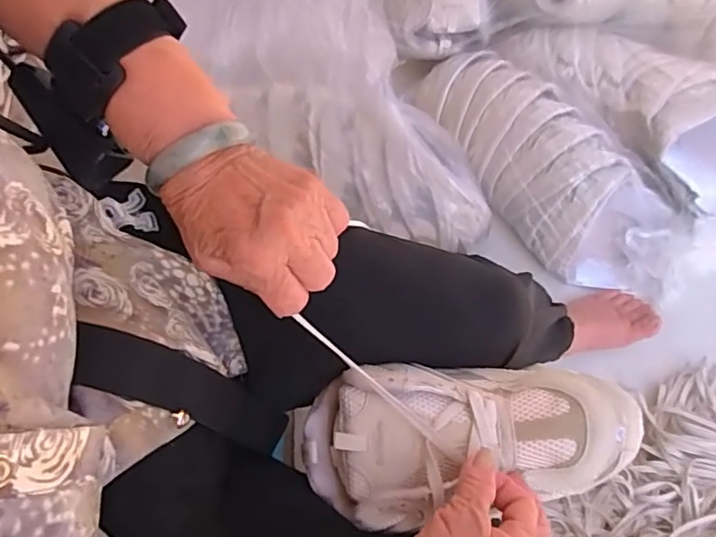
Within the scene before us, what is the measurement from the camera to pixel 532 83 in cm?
75.2

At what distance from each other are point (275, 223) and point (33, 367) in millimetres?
133

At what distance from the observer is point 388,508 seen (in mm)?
361

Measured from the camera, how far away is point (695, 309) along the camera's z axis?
0.80 meters

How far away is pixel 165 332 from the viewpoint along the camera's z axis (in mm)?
305

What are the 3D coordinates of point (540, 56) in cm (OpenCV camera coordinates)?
(25.1, -28.8, 78.8)

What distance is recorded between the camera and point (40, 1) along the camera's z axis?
278 mm

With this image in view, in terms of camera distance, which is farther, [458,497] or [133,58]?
[458,497]

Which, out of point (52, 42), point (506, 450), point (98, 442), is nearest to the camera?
point (98, 442)

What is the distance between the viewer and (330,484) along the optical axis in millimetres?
400

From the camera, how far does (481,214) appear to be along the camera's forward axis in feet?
2.37

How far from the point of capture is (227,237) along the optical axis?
0.30 m

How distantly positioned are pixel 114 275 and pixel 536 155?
0.58 meters

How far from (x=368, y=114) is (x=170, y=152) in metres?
0.45

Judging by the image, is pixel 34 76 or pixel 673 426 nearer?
pixel 34 76

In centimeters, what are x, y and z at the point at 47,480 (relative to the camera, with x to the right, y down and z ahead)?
(-10.4, 7.1, 19.0)

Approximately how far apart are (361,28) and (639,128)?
37.7 cm

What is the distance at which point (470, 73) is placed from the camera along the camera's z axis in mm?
803

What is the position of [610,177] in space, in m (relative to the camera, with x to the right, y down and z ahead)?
(0.321, -0.114, 0.720)

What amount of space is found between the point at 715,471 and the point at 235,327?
0.66 metres

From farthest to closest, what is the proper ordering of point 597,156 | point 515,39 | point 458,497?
point 515,39 > point 597,156 > point 458,497

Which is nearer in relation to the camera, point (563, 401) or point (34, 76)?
point (34, 76)

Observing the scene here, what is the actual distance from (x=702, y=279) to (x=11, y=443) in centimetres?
87.1
